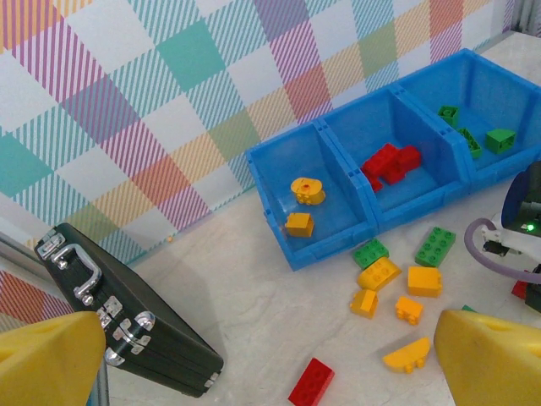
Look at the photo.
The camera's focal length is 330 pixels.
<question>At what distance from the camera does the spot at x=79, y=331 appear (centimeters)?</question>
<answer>8.2</answer>
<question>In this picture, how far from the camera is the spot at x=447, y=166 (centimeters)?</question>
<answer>51.9</answer>
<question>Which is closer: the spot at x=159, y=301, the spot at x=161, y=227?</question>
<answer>spot at x=159, y=301</answer>
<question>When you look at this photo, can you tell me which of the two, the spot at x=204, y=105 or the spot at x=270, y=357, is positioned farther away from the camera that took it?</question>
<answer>spot at x=204, y=105</answer>
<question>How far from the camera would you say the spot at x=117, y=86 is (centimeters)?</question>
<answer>53.3</answer>
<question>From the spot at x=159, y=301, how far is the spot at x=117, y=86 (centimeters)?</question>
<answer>35.7</answer>
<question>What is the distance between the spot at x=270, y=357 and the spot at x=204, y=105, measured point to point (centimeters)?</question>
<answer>44.5</answer>
